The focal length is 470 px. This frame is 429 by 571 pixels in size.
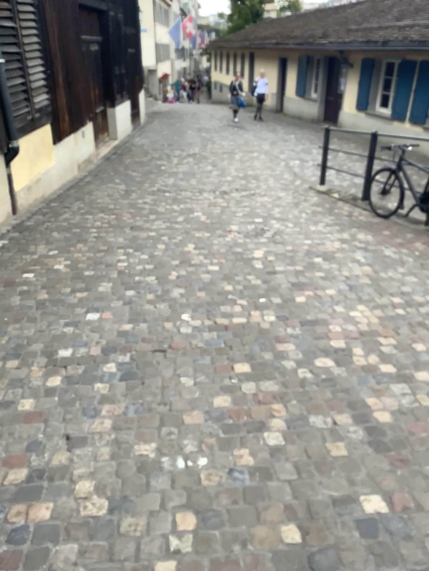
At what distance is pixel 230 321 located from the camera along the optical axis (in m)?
3.29

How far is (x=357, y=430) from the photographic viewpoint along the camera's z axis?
85.9 inches

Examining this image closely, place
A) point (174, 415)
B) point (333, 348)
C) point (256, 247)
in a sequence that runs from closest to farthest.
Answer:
point (174, 415) < point (333, 348) < point (256, 247)

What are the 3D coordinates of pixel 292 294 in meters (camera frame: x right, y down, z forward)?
(0.63, 0.12, 3.72)

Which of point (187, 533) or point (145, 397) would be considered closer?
point (187, 533)

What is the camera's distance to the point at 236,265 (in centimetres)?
432

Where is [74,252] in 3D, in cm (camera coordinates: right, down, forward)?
(-137, -27, 462)

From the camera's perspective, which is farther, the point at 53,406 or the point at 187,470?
the point at 53,406

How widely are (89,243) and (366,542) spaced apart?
3909 millimetres

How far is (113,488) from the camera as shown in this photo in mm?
1871

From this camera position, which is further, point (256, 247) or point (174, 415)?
point (256, 247)

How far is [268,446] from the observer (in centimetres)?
210

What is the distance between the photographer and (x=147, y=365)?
9.00 ft

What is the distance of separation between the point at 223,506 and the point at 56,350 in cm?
157

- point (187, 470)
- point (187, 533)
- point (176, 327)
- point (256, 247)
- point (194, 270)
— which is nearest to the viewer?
point (187, 533)

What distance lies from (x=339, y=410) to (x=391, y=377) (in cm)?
47

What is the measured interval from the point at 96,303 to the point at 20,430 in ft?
4.75

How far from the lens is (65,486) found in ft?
6.15

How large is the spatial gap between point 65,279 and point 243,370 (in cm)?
202

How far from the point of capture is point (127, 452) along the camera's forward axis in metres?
2.06

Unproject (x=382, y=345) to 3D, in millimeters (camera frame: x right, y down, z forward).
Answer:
(1053, 416, 2943)

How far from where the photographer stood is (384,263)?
4.40 metres

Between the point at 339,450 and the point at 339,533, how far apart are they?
44 cm
